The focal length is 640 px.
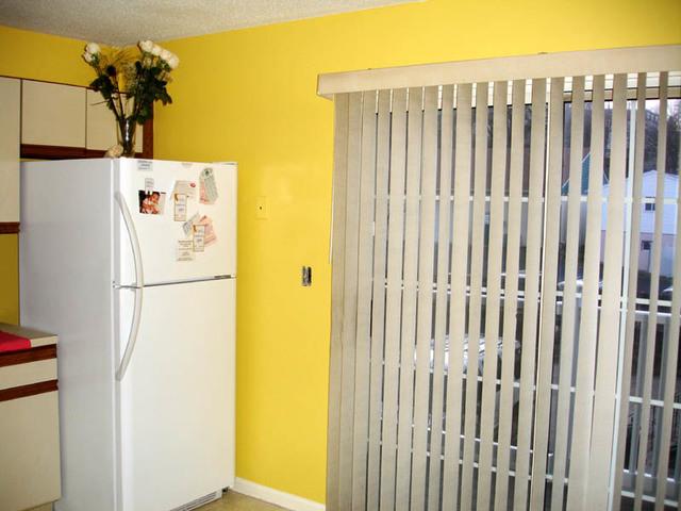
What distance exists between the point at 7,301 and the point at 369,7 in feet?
8.25

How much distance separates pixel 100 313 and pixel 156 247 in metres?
0.40

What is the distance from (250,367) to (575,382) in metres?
1.78

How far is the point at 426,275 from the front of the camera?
2877 millimetres

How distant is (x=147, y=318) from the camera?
3037 millimetres

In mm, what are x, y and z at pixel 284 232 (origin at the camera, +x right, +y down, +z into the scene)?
(-301, -123, 3443)

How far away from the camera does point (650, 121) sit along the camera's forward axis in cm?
241

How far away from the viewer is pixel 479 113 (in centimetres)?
272

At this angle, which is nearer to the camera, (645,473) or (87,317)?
(645,473)

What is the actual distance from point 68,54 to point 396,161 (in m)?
2.16

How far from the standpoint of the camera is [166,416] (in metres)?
3.15

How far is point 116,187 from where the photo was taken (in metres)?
2.91

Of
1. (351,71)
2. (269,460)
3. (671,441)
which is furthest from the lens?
(269,460)

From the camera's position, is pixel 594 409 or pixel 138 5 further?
pixel 138 5

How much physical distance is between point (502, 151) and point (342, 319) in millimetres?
1108

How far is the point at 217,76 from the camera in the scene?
11.9 ft

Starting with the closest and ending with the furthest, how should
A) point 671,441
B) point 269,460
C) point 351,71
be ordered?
point 671,441
point 351,71
point 269,460

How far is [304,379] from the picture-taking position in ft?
11.2

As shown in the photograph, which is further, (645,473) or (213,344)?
(213,344)

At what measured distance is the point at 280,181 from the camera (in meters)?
3.43

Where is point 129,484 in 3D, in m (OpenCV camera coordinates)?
(-0.99, 1.08, 3.01)

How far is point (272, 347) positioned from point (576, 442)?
5.39ft

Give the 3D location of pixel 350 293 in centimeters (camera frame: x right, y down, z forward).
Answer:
(5, 18, 308)
